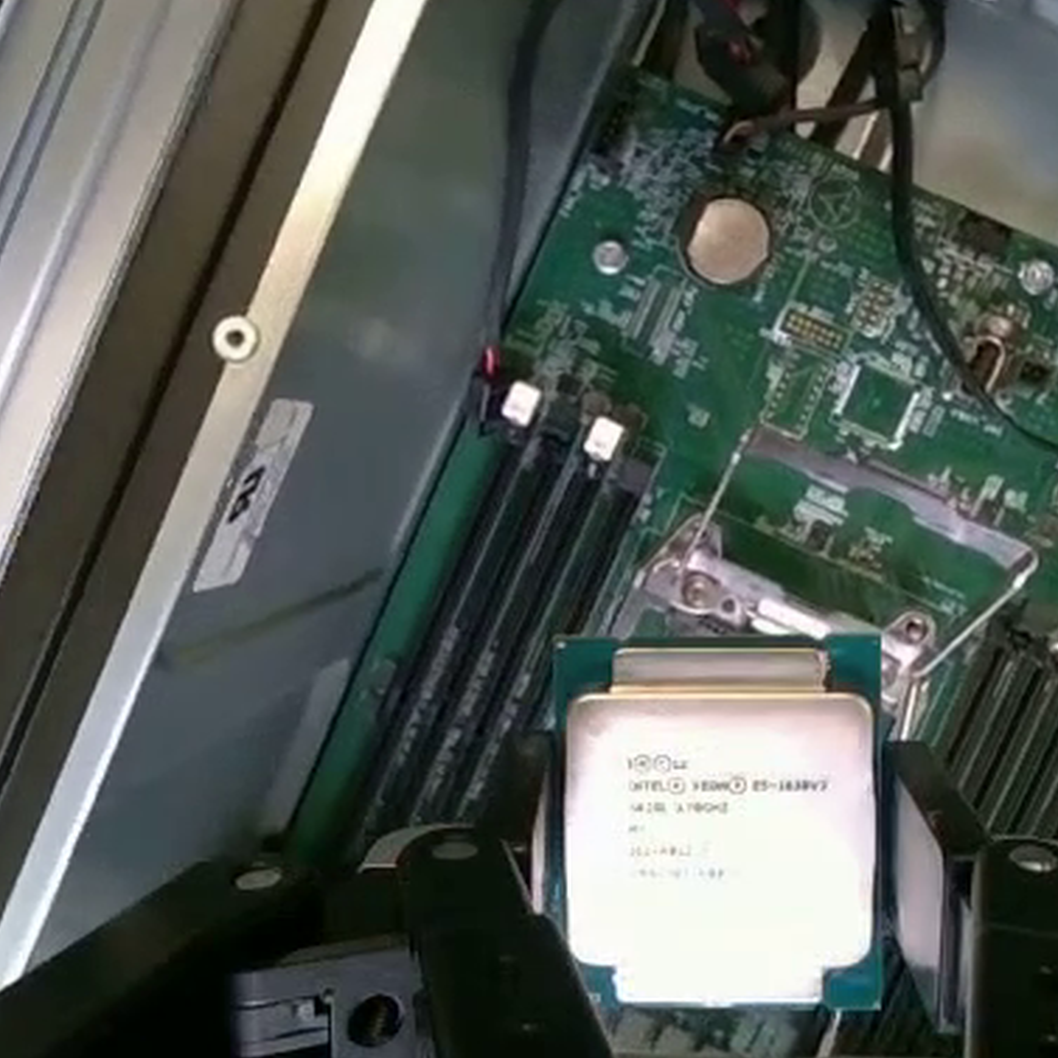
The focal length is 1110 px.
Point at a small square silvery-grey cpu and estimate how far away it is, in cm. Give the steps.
Position in the image: (719, 787)
Edges: (721, 652), (721, 1003)
Size in the image = 1003 - 652 = 351 px
True size ~ 4.3 cm
Distance from the camera = focal length * true size / size in the image = 1110 * 4.3 / 351 = 13.6 cm
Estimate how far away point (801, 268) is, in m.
0.27
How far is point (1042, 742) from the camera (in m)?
0.26
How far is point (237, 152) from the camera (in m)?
0.12
